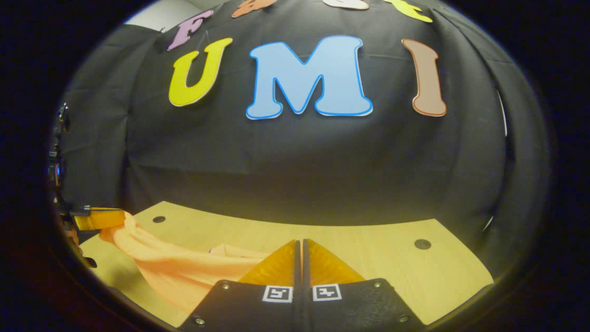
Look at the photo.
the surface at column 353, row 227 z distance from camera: 46 cm
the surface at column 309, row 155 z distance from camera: 43 cm
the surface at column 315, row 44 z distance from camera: 37 cm
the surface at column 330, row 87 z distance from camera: 39 cm
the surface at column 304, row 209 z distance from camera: 48 cm
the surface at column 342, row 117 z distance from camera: 40 cm
